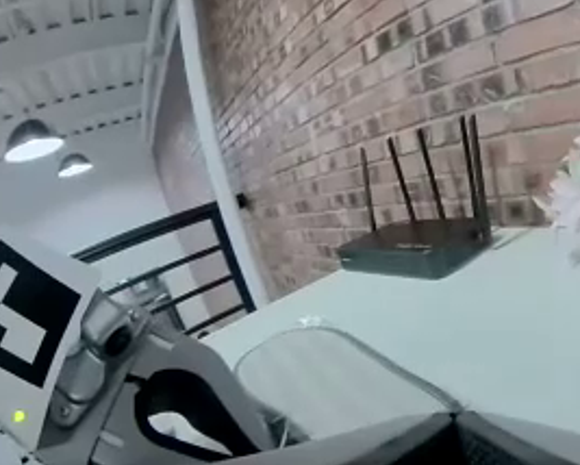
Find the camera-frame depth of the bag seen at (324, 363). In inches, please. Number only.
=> 13
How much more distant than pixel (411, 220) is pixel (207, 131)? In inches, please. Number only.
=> 40
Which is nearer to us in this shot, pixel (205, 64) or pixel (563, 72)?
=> pixel (563, 72)
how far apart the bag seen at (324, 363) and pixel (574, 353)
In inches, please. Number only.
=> 10
